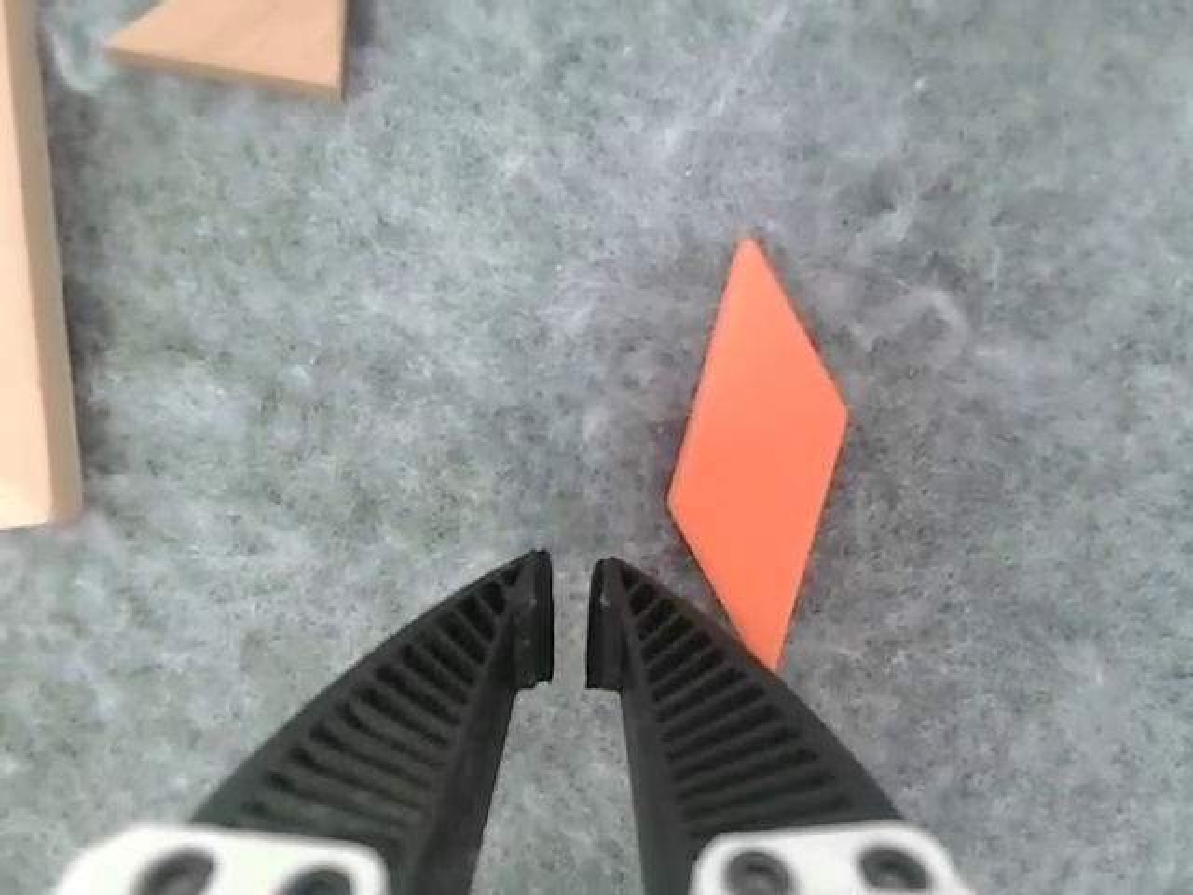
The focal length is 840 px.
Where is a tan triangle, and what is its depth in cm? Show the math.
Position in the image: (241, 43)
Opposite edges: (109, 47), (343, 47)
Apparent size = 343 - 109 = 234 px
Physical size ≈ 3.5 cm
Distance = focal length * physical size / apparent size = 840 * 3.5 / 234 = 12.6 cm
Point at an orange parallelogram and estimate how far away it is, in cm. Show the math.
Position in the image: (755, 459)
Opposite edges: (685, 432), (834, 474)
Apparent size = sqrt((834 - 685)^2 + (474 - 432)^2) = 155 px
Physical size ≈ 2.6 cm
Distance = focal length * physical size / apparent size = 840 * 2.6 / 155 = 14.1 cm
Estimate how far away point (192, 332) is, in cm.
14.3
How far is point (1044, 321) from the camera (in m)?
0.155
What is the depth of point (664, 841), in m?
0.081
